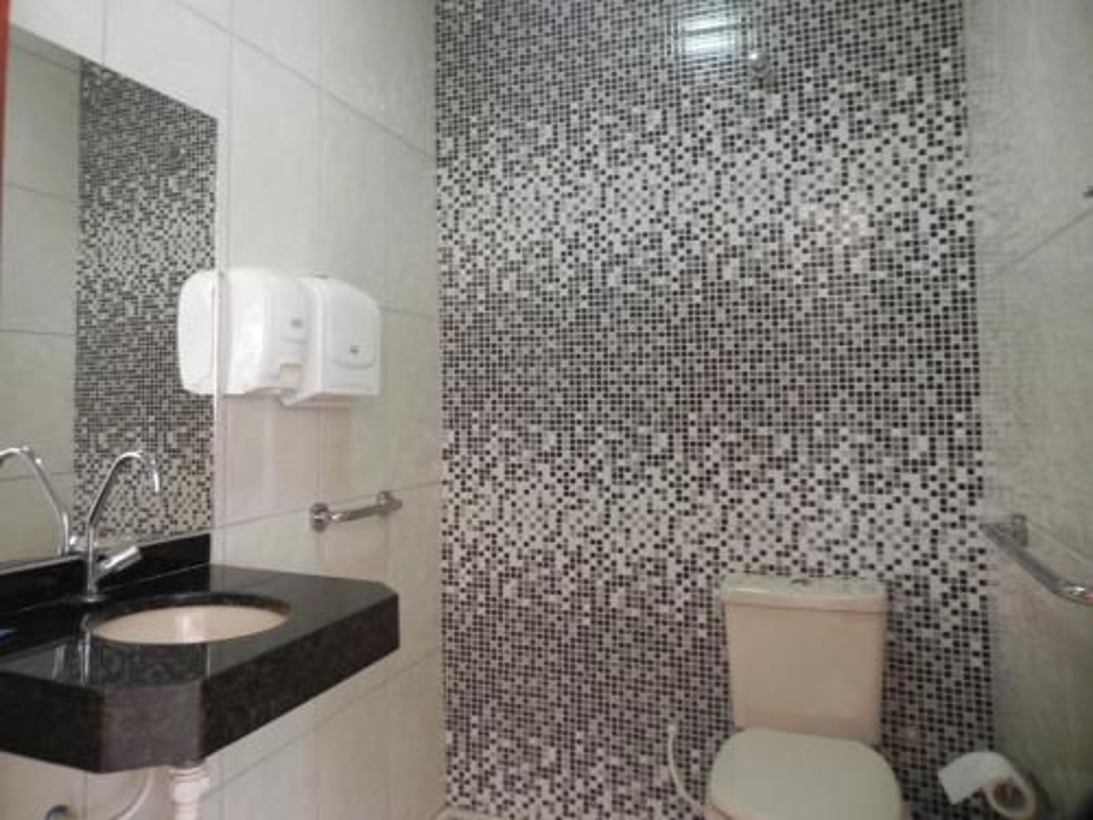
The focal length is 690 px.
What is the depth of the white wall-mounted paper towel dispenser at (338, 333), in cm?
164.3
